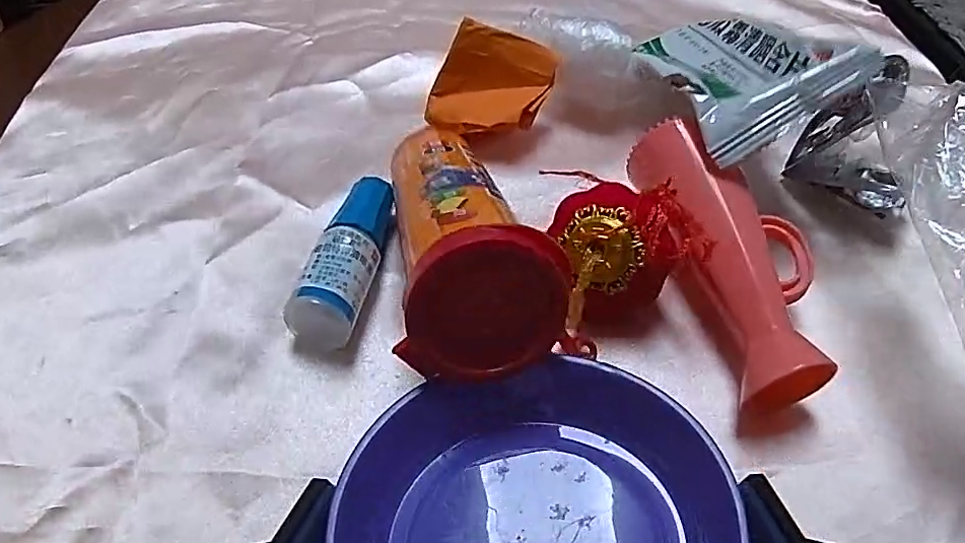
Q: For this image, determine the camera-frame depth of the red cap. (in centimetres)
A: 11.3 centimetres
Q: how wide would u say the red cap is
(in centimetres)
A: 3.0 centimetres
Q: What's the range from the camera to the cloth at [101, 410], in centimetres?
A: 14.4 centimetres
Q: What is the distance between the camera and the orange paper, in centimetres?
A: 21.4 centimetres
